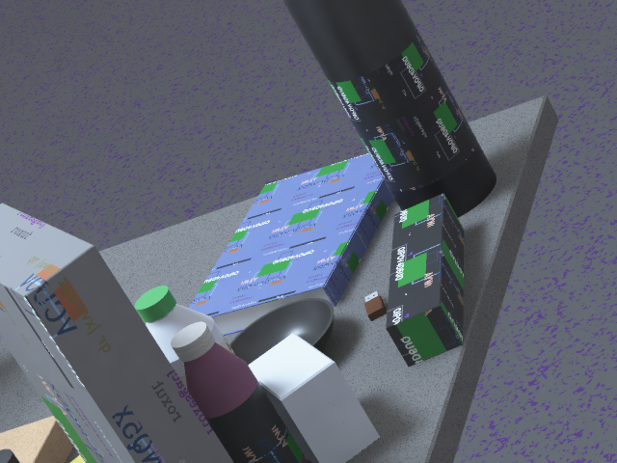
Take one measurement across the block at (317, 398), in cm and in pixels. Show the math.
Physical span ≈ 5.6 cm
Endpoints: (283, 420), (345, 381)
Span in pixels = √((345 - 283)² + (420 - 381)²) = 73 px
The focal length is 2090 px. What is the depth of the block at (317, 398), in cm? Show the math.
Depth = focal length × physical span / span in pixels = 2090 × 5.6 / 73 = 160.3 cm
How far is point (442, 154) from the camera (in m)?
1.789
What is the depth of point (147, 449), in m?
1.388
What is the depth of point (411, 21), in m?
1.774
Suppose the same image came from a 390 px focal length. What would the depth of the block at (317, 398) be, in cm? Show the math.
Depth = focal length × physical span / span in pixels = 390 × 5.6 / 73 = 29.9 cm
